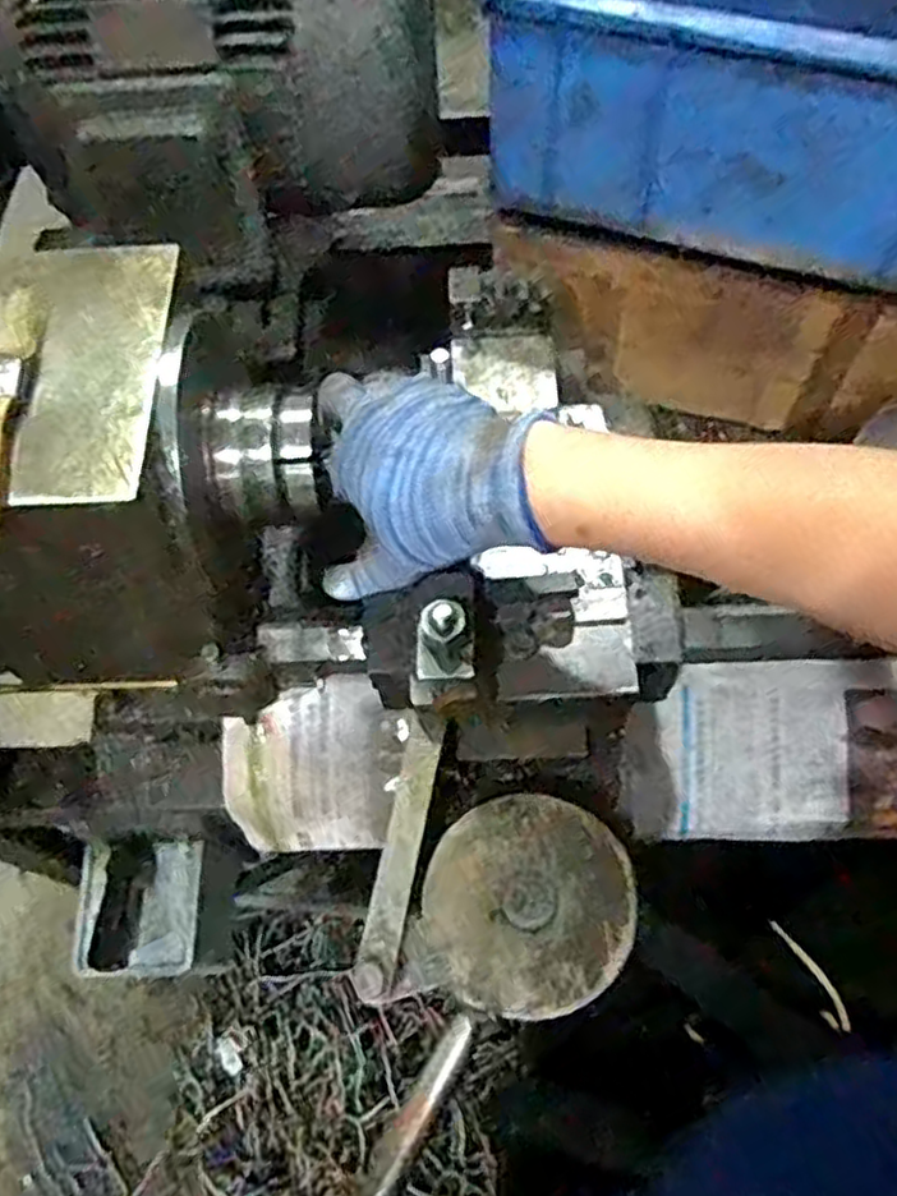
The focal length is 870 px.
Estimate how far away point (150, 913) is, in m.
0.620
